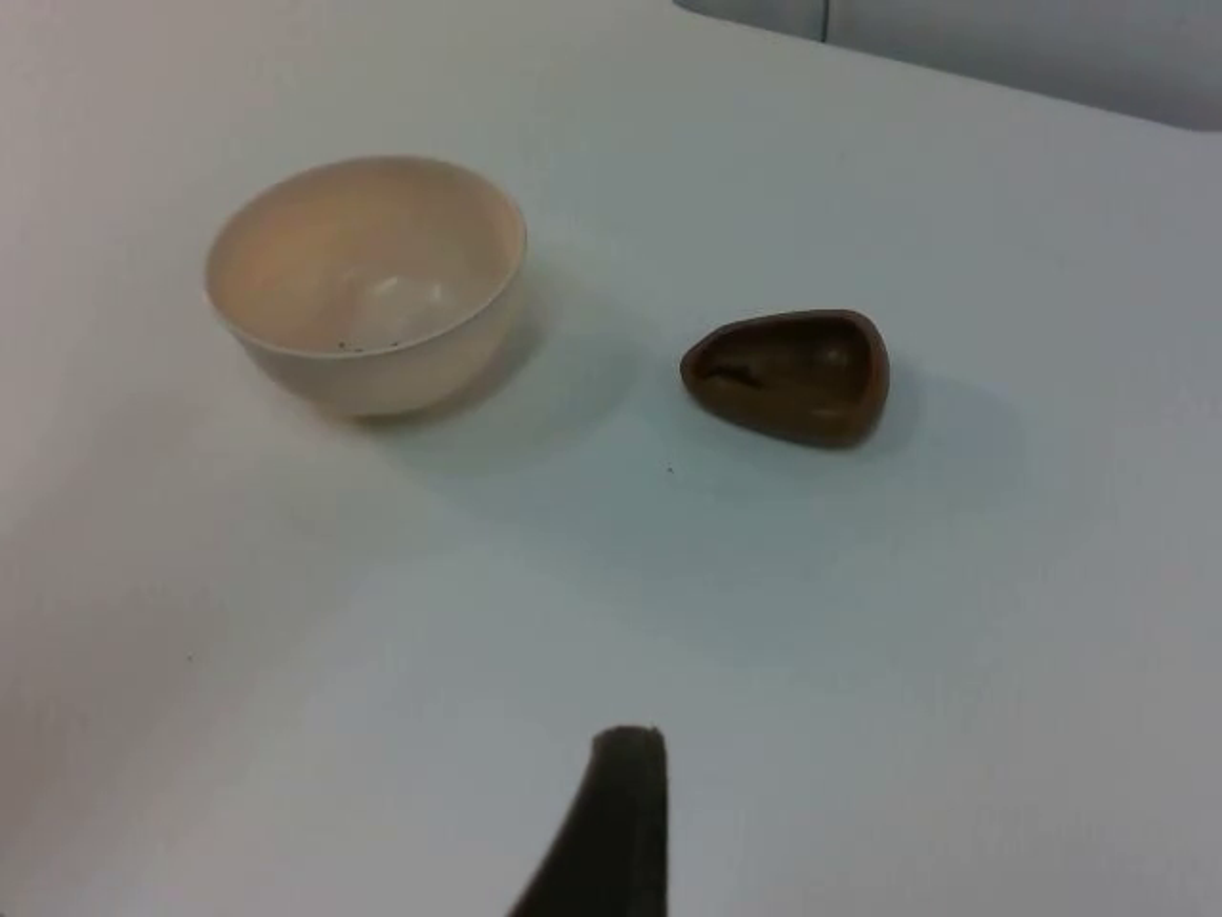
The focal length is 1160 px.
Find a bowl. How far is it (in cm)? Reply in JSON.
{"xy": [363, 277], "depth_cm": 59.8}
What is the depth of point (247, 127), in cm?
72.9
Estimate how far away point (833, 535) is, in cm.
49.2
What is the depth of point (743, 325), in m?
0.549
